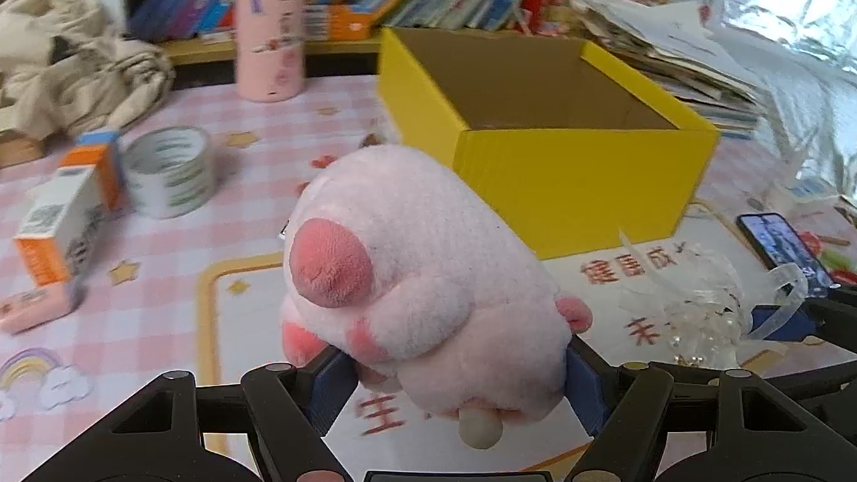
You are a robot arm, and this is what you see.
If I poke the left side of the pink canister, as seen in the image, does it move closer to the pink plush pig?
yes
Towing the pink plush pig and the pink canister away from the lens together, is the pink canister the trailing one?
no
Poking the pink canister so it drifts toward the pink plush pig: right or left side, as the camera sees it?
left
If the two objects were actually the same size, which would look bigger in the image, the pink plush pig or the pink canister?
the pink plush pig
